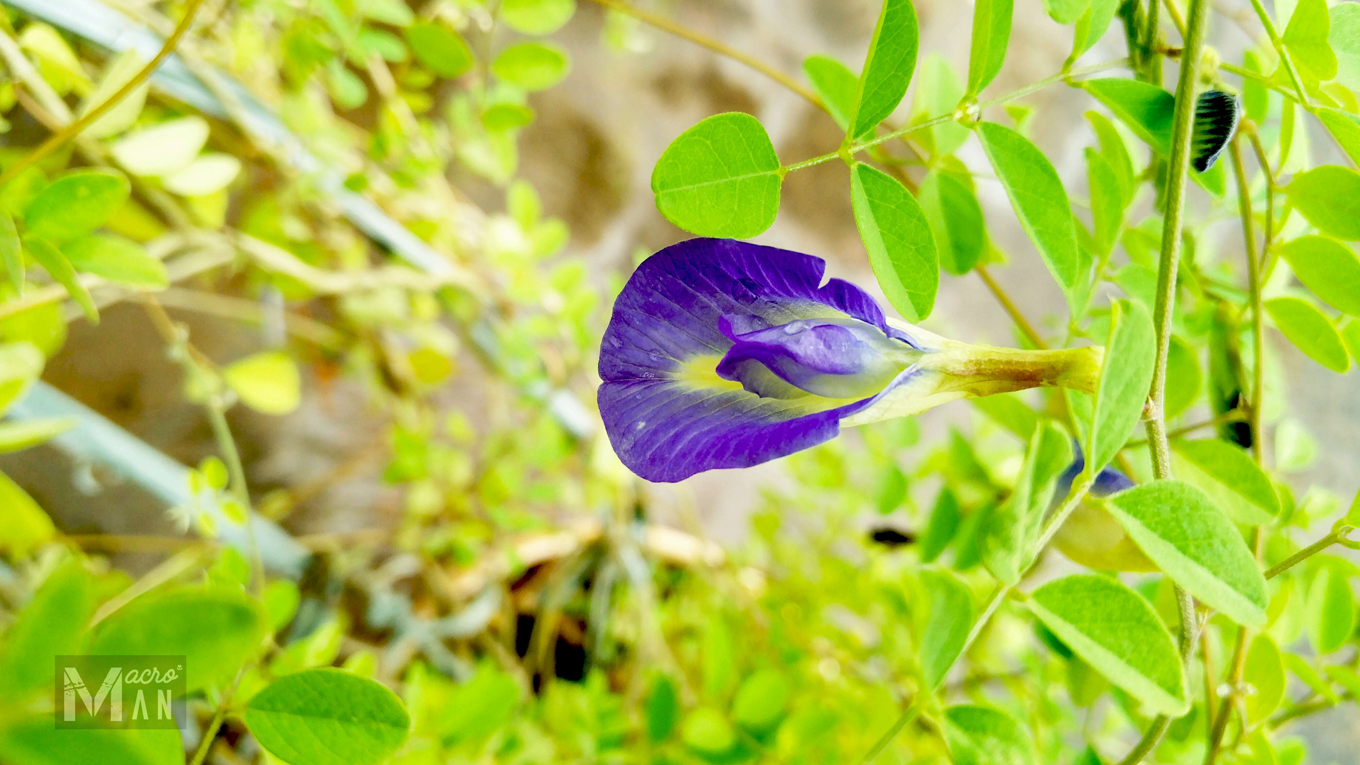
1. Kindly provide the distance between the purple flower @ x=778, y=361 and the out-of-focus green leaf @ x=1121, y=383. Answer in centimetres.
3.3 cm
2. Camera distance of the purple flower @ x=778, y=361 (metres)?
0.095 m
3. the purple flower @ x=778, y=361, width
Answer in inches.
0.9 in
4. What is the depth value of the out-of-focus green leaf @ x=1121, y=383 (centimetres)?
8.5 cm
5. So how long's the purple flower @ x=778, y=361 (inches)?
2.2 in
